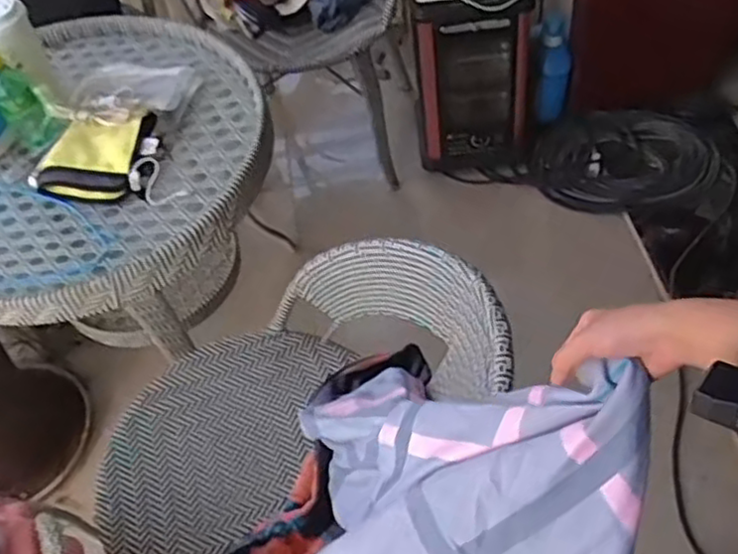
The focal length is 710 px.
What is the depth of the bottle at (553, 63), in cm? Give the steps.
Edge pixels: (555, 13), (551, 124)
Real size: about 25.1 cm
Apparent size = sqrt((555 - 551)^2 + (124 - 13)^2) = 111 px
Distance = focal length * real size / apparent size = 710 * 25.1 / 111 = 160.5 cm
